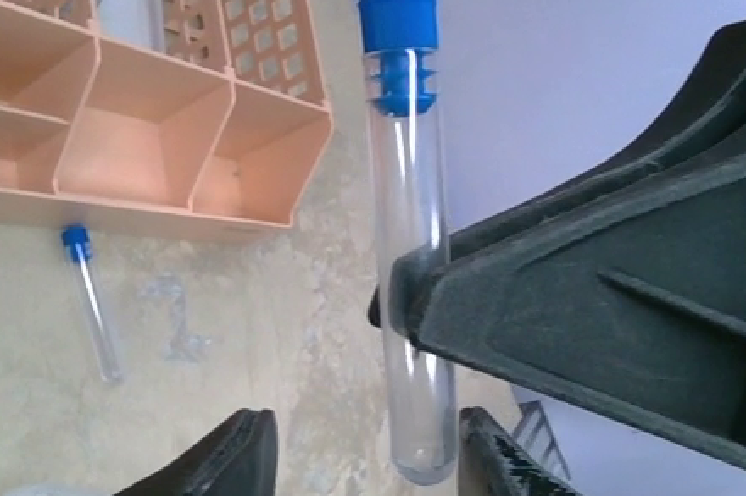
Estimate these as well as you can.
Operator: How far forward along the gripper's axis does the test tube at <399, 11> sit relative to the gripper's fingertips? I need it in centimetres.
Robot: 3.0
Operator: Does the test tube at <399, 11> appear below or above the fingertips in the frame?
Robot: above
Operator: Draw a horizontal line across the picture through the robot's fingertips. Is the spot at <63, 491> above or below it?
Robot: below
